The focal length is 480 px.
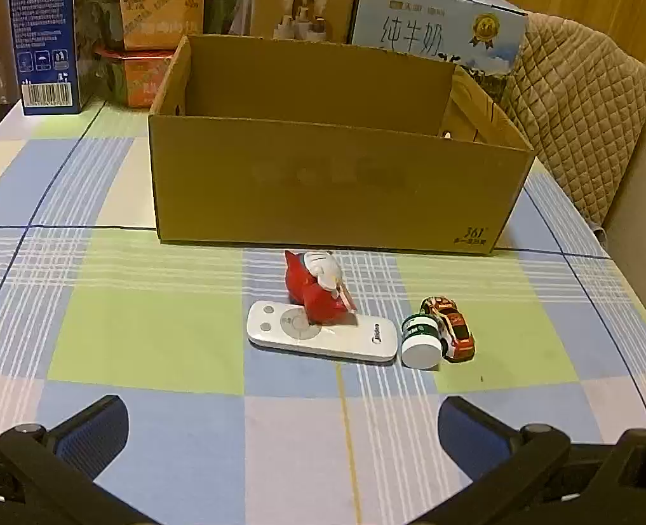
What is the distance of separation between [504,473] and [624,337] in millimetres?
449

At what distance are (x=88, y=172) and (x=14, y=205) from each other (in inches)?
3.63

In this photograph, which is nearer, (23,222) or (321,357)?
(321,357)

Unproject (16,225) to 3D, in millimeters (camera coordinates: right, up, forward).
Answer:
(-299, 40, 395)

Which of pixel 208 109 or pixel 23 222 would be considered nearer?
pixel 23 222

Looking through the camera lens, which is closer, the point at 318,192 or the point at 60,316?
the point at 60,316

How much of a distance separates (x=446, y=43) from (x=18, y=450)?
0.682 metres

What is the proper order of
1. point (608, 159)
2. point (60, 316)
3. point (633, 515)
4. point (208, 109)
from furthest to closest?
point (608, 159), point (208, 109), point (60, 316), point (633, 515)

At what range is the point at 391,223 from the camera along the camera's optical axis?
1.404 feet

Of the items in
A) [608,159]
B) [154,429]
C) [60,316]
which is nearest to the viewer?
[154,429]

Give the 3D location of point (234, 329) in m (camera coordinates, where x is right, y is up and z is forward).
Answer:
(-0.068, -0.051, 0.357)

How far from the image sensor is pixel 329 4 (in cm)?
54.7

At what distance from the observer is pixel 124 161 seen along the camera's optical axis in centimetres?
49.5

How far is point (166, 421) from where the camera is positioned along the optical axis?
28.8 centimetres

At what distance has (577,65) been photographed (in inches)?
29.68

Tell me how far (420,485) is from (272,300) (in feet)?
0.614

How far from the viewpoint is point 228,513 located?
250mm

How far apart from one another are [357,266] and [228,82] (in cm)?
26.7

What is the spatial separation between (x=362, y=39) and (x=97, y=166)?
0.374 metres

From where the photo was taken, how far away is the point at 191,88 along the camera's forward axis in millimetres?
513

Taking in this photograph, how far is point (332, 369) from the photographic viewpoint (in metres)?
0.345

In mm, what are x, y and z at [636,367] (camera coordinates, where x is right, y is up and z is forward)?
(319, -100, 392)

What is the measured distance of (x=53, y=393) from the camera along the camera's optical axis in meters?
0.283
